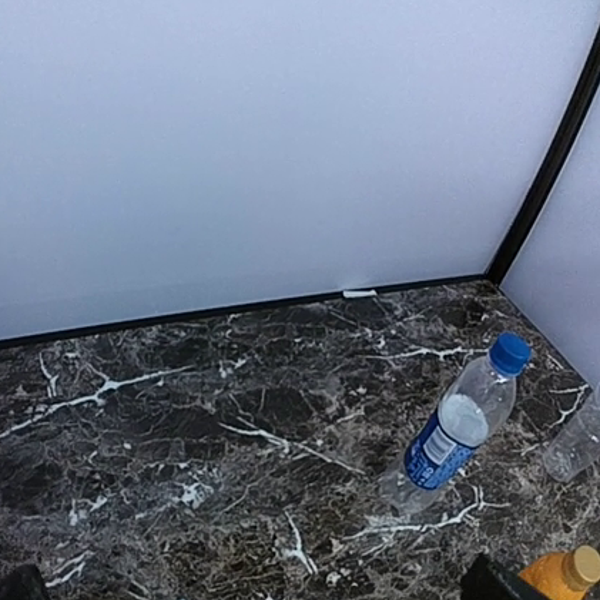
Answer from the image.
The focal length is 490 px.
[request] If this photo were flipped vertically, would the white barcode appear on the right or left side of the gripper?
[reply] right
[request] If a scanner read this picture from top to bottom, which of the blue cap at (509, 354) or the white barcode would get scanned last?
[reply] the white barcode
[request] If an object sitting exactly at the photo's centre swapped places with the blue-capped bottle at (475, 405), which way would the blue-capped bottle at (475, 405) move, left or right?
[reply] left
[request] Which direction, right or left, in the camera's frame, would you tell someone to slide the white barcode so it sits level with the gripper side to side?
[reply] left
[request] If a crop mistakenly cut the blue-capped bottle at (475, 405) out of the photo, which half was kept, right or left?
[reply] left
